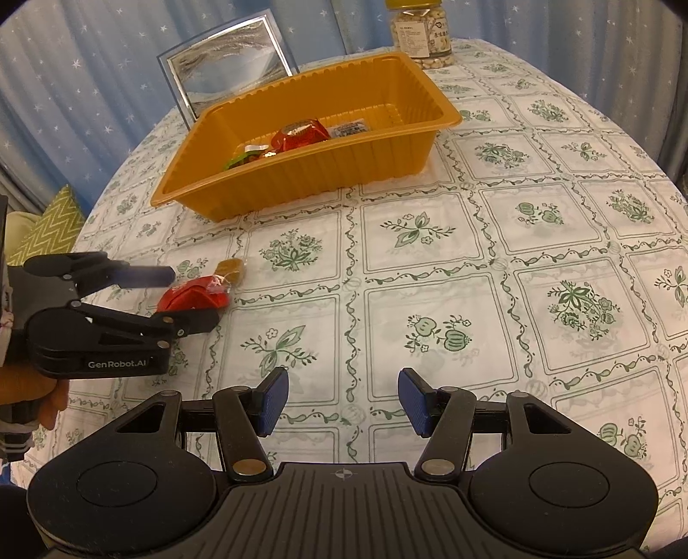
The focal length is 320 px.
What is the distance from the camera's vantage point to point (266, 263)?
24.6cm

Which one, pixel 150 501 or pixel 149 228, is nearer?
pixel 150 501

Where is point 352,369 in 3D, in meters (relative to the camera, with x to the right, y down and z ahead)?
(0.005, 0.041, 0.180)

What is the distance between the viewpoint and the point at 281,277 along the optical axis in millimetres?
233

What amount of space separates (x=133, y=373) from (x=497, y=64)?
617mm

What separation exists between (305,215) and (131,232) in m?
0.26

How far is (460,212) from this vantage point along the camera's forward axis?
22.7cm

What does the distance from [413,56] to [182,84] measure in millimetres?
388

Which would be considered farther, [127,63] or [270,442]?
[127,63]

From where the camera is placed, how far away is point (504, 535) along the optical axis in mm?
36

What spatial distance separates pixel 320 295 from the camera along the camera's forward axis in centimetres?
21.6

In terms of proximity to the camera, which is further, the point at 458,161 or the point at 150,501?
the point at 458,161

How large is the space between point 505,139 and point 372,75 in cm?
17.8

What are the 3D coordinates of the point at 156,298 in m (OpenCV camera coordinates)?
(-0.172, 0.001, 0.259)

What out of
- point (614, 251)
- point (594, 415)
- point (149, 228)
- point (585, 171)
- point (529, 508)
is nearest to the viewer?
point (529, 508)

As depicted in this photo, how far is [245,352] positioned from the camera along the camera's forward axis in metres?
0.20

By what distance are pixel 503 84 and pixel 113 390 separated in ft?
1.90

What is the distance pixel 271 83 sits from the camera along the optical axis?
1.084ft

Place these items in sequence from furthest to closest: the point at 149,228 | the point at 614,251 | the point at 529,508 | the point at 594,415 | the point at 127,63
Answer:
the point at 127,63 → the point at 149,228 → the point at 614,251 → the point at 594,415 → the point at 529,508

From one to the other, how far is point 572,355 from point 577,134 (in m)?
0.27

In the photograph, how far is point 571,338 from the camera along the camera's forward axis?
0.15 meters

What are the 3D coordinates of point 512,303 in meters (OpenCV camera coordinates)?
(0.103, 0.004, 0.176)

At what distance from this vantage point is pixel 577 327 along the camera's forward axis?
0.505 ft
